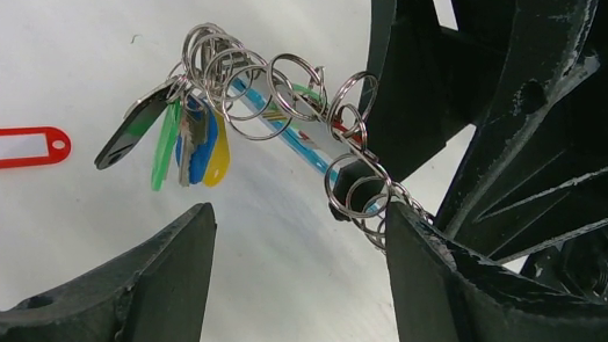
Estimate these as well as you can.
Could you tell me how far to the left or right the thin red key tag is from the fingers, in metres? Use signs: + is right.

-0.147

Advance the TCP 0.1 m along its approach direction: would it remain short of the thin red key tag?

no

